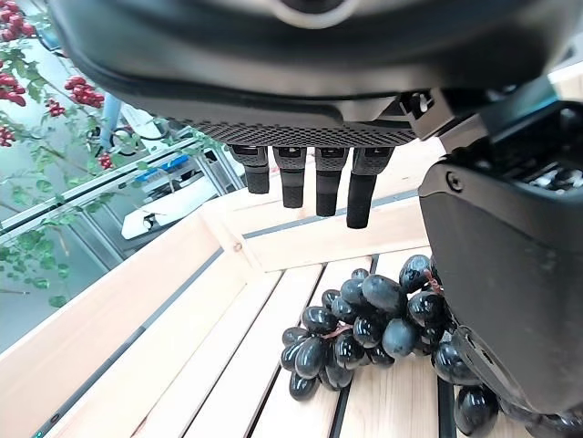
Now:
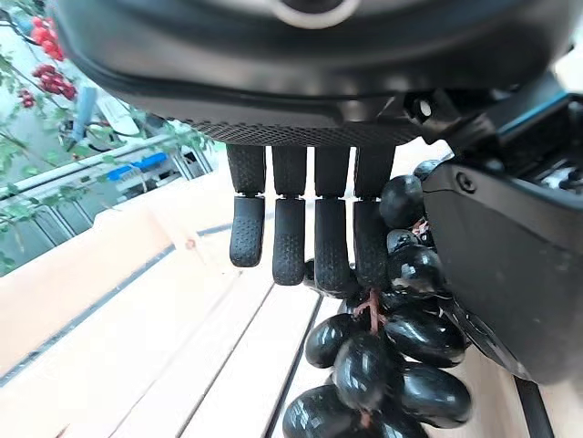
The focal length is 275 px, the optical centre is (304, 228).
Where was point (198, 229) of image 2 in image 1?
[243, 232]
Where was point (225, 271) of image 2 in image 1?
[267, 270]
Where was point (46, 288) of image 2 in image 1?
[123, 294]
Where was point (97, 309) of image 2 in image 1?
[165, 310]
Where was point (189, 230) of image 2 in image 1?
[236, 233]
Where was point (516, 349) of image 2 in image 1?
on the gripper
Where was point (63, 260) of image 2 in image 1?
[135, 268]
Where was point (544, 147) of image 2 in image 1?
on the gripper
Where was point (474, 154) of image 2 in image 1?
on the gripper
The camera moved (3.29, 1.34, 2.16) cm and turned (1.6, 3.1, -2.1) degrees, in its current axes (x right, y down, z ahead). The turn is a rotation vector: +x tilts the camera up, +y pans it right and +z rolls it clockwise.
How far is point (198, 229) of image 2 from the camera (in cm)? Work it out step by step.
Match in image 1: (243, 232)
Lens distortion: small
Corrected for the turn = (243, 232) rotated by (-1.6, -3.1, 2.1) degrees = (227, 237)
Disparity in x = 227 - 198 = 29 px
Pixels from centre = 227 - 304 = -77 px
Depth = (focal length * move right - pixels from centre * move ahead) / disparity = (275 * 3.29 - (-77) * 2.16) / 29 = (904.75 - (-166.32)) / 29 = 1071.07 / 29 = 36.9 cm
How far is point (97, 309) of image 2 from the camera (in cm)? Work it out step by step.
Match in image 1: (165, 310)
Lens distortion: small
Corrected for the turn = (165, 310) rotated by (-1.6, -3.1, 2.1) degrees = (141, 315)
Disparity in x = 141 - 97 = 44 px
Pixels from centre = 141 - 304 = -163 px
Depth = (focal length * move right - pixels from centre * move ahead) / disparity = (275 * 3.29 - (-163) * 2.16) / 44 = (904.75 - (-352.08)) / 44 = 1256.83 / 44 = 28.6 cm
